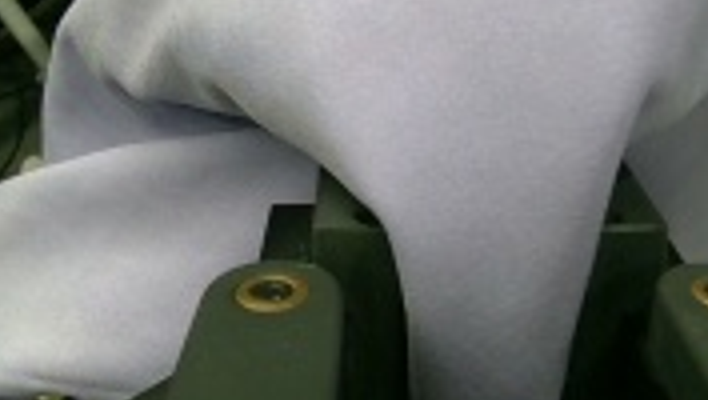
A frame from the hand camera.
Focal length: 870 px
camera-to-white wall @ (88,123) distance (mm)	Not found
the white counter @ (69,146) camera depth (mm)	Not visible
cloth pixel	(582,10)
